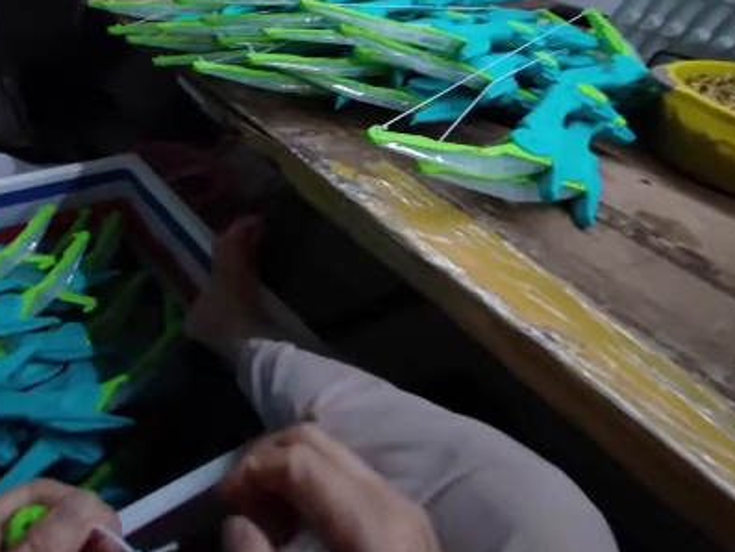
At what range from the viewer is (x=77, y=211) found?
95.2 centimetres

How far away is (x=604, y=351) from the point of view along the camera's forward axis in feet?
1.73

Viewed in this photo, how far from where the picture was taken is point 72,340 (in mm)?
870

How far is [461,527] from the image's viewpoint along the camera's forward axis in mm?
437

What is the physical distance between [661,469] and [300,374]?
0.27 m

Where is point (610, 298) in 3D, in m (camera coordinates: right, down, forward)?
(0.194, 0.013, 0.584)

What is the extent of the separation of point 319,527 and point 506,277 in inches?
13.32

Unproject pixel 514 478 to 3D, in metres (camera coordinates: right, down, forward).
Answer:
(0.079, 0.151, 0.461)

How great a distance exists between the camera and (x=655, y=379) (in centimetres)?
52.7

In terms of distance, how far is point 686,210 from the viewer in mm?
748

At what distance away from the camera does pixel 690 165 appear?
2.637 ft

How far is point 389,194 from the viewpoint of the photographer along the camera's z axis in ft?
1.98

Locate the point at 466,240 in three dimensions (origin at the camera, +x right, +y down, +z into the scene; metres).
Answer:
(0.086, -0.048, 0.584)

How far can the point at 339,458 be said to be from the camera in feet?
0.97

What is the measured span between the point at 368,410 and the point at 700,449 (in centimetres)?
20.9
